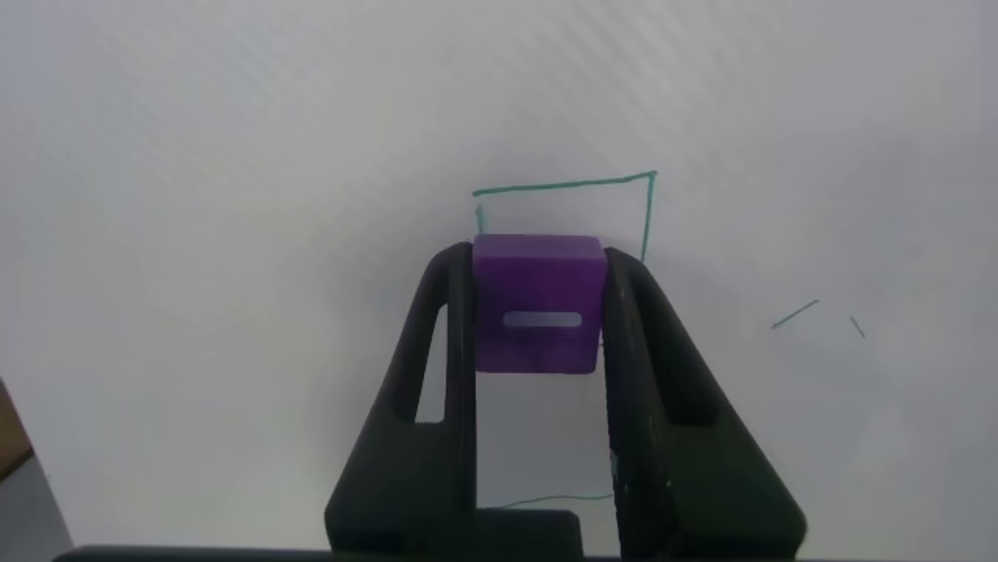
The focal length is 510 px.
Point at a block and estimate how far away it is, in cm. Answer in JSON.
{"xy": [537, 302], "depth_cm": 11.7}
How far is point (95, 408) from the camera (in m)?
0.168
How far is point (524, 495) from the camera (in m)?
0.179
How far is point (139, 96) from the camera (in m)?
0.124
